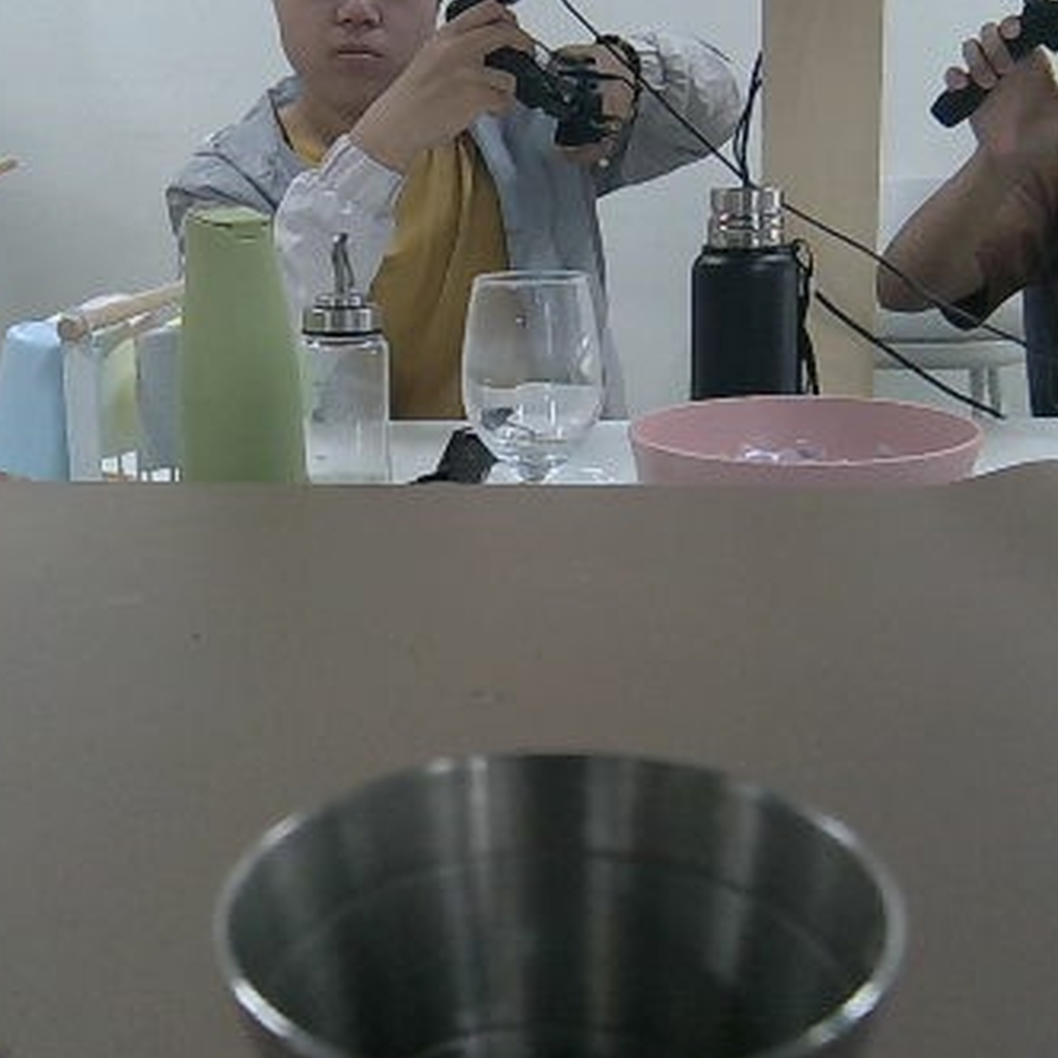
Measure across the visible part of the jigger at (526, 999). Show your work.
True size ≈ 4.2 cm
Edges: (237, 999), (881, 999)
Apparent size = 881 - 237 = 644 px
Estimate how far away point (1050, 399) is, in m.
1.793
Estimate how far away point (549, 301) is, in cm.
75.9
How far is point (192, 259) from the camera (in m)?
0.787
